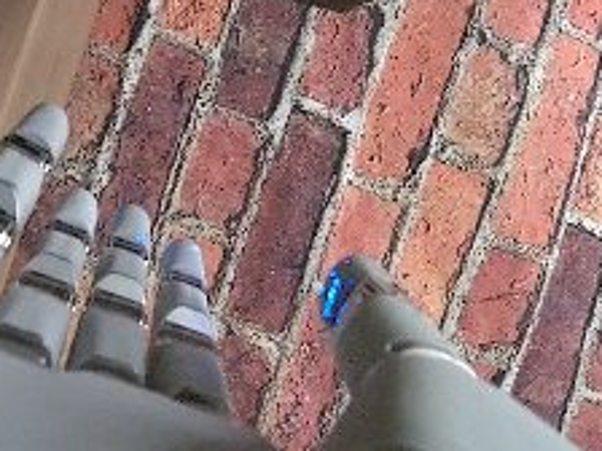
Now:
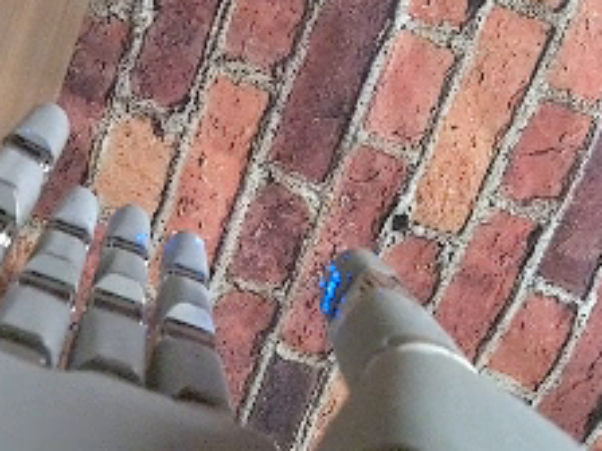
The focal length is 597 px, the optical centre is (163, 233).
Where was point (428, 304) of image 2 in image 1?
out of view
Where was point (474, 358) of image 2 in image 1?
out of view
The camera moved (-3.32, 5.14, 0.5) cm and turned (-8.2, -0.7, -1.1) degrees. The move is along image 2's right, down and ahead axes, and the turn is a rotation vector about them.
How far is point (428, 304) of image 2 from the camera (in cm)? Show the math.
In image 1: out of view, so can't triangulate
Estimated depth ≈ 58.4 cm
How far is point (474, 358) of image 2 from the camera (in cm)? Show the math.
In image 1: out of view, so can't triangulate
Estimated depth ≈ 59.7 cm
